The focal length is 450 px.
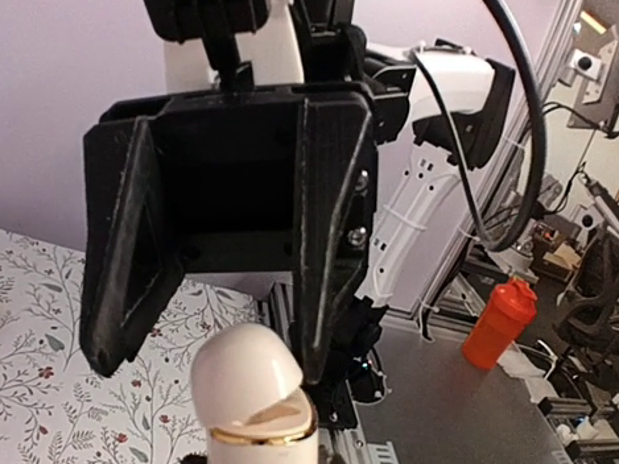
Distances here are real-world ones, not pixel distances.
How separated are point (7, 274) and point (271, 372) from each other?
0.59m

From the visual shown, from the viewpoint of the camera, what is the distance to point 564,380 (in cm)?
245.5

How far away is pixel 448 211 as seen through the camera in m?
0.77

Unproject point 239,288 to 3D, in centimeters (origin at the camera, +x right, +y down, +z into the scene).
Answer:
(-11.8, 9.5, 74.9)

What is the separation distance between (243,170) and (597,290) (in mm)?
2743

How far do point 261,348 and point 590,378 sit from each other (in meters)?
3.23

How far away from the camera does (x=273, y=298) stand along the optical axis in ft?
2.48

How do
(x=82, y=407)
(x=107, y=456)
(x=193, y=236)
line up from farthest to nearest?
(x=82, y=407)
(x=107, y=456)
(x=193, y=236)

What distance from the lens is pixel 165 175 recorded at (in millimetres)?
151

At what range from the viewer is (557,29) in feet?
2.08

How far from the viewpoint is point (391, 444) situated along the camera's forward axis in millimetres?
525

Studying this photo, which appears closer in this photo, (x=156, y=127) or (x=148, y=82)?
(x=156, y=127)

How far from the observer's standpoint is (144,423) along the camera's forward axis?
418 mm

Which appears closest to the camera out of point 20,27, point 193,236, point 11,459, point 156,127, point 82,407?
point 156,127

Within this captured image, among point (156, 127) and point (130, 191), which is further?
point (156, 127)

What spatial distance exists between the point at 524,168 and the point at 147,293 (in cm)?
74.8

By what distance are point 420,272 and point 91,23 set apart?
691 mm

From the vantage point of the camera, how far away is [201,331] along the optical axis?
1.940 ft

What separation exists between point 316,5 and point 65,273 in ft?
1.77

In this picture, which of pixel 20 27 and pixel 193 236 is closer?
pixel 193 236

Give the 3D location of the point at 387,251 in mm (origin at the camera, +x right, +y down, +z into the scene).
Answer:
(88, 21, 506)

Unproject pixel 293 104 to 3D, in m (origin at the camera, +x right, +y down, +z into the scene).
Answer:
(-0.005, -0.040, 0.138)

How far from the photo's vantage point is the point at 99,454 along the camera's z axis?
36.0 centimetres
